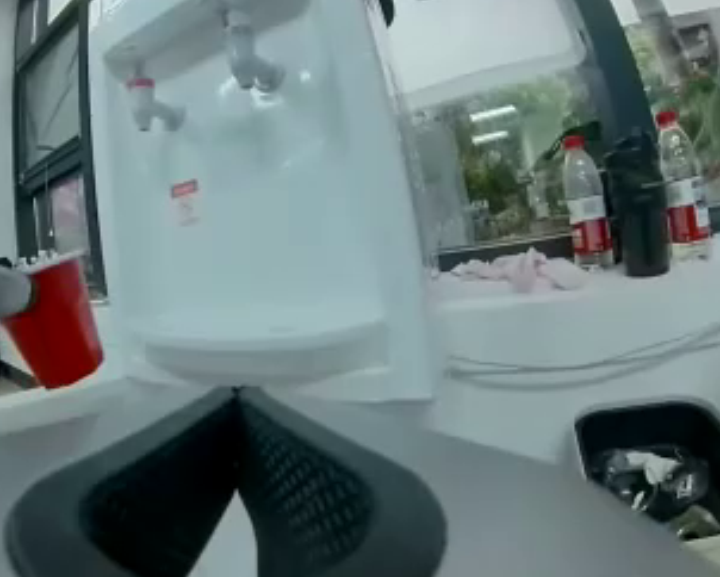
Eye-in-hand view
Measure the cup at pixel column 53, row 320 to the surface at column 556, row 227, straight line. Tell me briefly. About 35 in apart.
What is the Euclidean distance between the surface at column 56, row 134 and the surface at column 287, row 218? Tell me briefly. Roughly 73 in.
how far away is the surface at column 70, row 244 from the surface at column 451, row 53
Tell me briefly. About 72 in apart.
